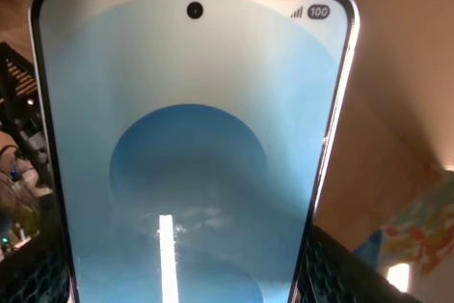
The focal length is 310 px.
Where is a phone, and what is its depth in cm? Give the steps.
Location: (194, 70)
Opposite edges: (47, 141), (332, 141)
Span in pixels = 332 - 47 = 285 px
Actual span: about 7.3 cm
Distance = focal length * actual span / span in pixels = 310 * 7.3 / 285 = 7.9 cm
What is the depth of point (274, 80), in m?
0.073
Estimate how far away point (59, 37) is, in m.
0.070
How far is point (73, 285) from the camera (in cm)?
9.4
